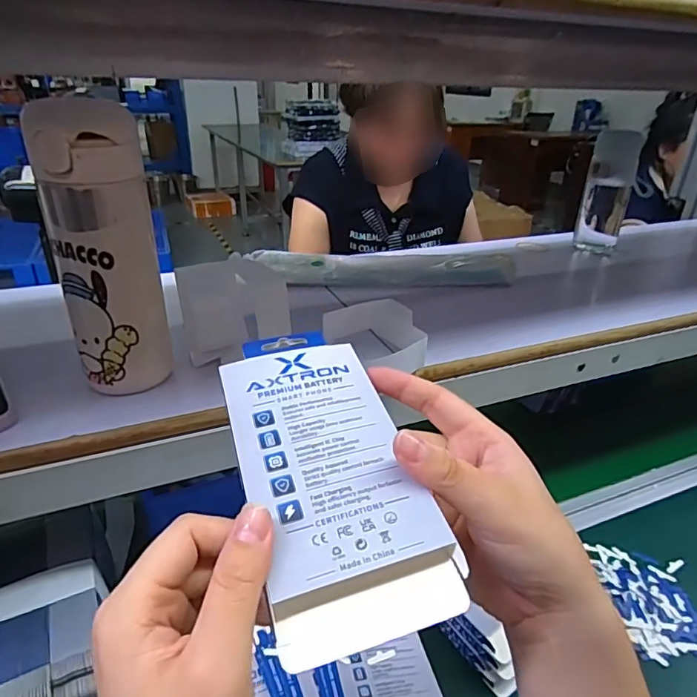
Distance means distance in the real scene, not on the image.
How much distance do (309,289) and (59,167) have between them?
0.982 ft

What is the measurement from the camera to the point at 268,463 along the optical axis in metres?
0.235

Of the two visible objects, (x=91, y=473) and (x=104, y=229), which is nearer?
(x=104, y=229)

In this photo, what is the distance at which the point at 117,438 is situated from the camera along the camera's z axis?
1.122 feet

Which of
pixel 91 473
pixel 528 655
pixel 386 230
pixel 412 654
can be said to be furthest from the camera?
pixel 386 230

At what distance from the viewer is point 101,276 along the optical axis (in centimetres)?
32.8

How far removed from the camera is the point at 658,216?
1.468m

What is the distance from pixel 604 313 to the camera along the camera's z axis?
1.021 metres

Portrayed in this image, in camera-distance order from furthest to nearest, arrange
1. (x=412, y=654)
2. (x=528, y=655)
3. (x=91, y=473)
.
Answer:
(x=412, y=654) → (x=91, y=473) → (x=528, y=655)

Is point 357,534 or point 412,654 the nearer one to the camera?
point 357,534

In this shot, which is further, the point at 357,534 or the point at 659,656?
the point at 659,656

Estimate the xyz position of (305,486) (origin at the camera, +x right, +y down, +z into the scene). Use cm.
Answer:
(-1.9, 6.1, 22.6)

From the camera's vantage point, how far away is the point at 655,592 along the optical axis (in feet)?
1.630

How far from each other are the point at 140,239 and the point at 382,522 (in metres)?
0.255

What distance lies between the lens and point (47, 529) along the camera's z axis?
1.448ft

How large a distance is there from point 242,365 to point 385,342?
0.659ft

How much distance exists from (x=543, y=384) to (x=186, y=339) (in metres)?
0.346

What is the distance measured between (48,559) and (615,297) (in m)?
1.053

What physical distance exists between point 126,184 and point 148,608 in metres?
0.258

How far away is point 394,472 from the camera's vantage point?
9.12 inches

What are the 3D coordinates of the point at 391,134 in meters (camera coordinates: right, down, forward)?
(0.078, -0.390, 0.922)

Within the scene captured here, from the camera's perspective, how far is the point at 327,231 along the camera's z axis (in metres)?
1.074

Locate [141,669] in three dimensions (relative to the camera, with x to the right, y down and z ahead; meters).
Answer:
(-0.072, 0.111, 0.175)
